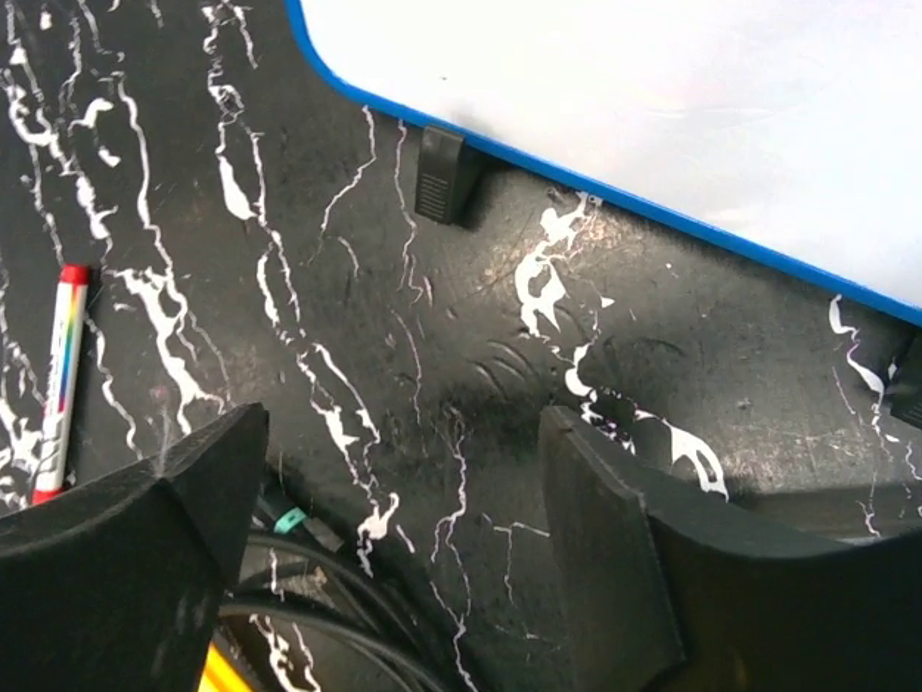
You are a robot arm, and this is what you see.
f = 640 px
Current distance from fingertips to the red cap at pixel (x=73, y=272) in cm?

~19.2 centimetres.

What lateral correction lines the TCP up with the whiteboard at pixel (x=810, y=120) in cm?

Right by 10.0 centimetres.

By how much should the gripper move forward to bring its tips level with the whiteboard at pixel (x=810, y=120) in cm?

~5.6 centimetres.

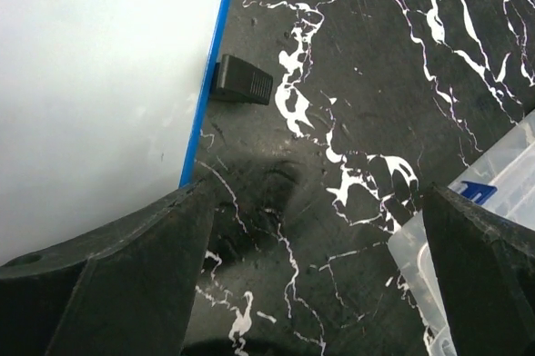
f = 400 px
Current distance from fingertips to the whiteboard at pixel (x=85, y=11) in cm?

~11.3 centimetres.

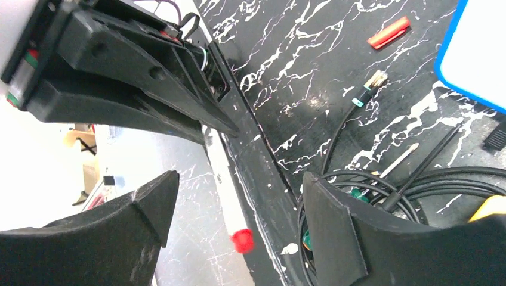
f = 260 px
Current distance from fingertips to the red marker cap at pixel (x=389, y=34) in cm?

~24.9 centimetres.

